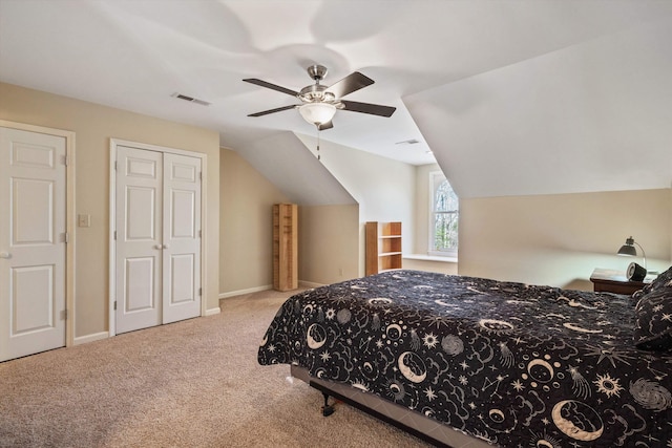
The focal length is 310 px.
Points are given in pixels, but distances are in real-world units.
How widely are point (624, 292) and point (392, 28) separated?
289cm

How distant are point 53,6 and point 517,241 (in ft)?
15.9

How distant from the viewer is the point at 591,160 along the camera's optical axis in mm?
3127

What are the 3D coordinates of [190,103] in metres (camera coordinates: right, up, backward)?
(-1.56, 1.29, -3.34)

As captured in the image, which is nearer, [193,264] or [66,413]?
[66,413]

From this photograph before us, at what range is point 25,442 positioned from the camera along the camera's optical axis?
179 cm

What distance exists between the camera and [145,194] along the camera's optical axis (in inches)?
145

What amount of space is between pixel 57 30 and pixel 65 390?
2.58 metres

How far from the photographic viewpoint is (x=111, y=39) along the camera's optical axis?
2.25 m

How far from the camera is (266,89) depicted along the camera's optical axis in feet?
9.71

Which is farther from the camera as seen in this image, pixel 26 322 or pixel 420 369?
pixel 26 322

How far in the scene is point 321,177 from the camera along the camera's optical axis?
16.9ft

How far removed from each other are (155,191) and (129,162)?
1.37 feet

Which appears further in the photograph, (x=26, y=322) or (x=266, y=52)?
(x=26, y=322)

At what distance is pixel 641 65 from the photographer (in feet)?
7.31

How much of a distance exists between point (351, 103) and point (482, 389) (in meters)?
1.95

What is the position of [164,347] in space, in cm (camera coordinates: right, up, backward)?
(-173, -125, -314)

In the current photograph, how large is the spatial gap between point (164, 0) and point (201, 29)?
290 millimetres

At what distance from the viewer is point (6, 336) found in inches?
112

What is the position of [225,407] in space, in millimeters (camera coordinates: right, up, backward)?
(-757, -1256, -2135)

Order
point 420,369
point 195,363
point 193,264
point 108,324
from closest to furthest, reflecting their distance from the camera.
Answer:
point 420,369
point 195,363
point 108,324
point 193,264

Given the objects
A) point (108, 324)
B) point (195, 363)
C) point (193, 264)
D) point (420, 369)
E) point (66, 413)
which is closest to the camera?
point (420, 369)

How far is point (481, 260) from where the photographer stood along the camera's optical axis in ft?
14.2
